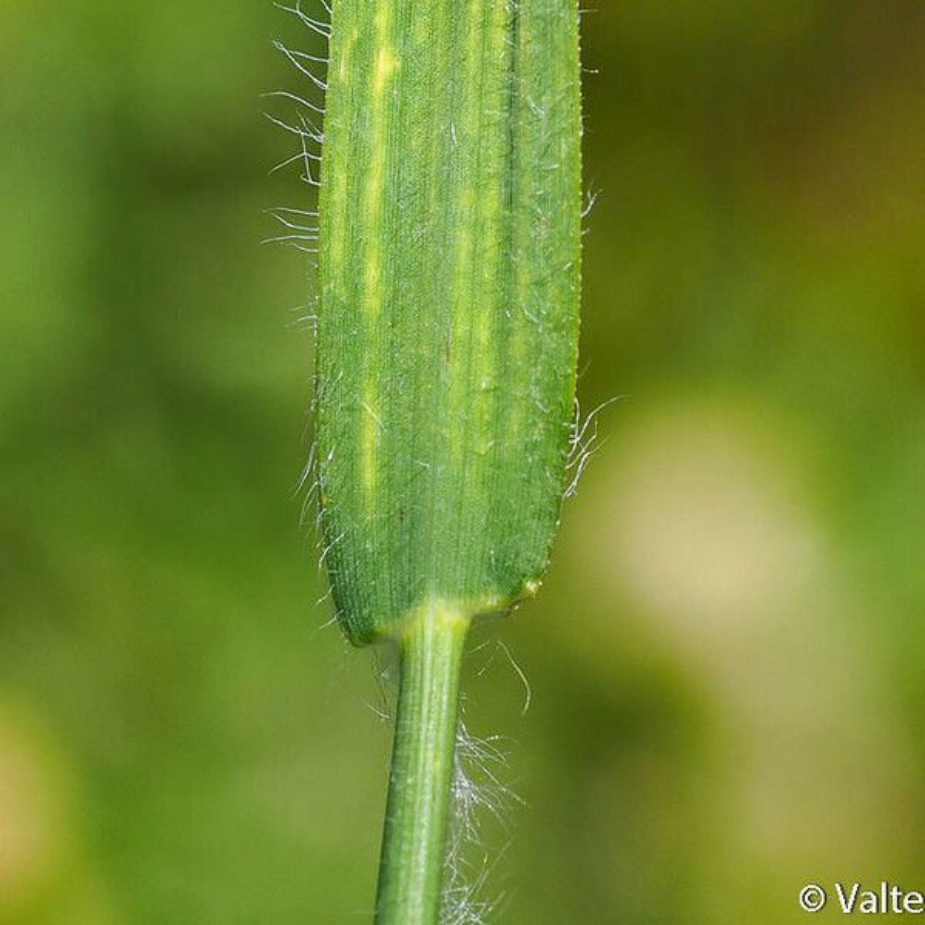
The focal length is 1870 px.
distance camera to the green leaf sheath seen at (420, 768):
2.6 inches
